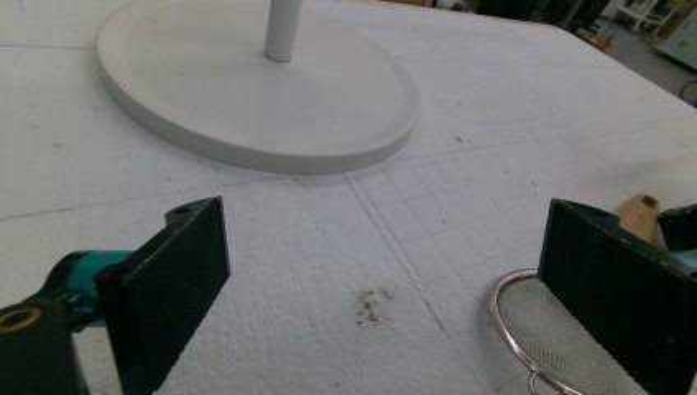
How much more remote from the camera is pixel [477, 73] than pixel [204, 41], in inches?

Pixel [477, 73] sits 5.0 inches further back.

Does pixel [175, 326] sit beyond the 1.3 inches mark from the camera?

Yes

Please tell me the depth of pixel [188, 241] as seen from the camera. I need it in inches.

Somewhere near 2.8 inches.

Which is farther away in this picture, pixel [350, 74] or pixel [245, 204]?

The more distant is pixel [350, 74].

I need the actual distance from pixel [434, 176] to pixel [188, 241], not the on-screen one. I need it in inches.

About 6.8 inches.

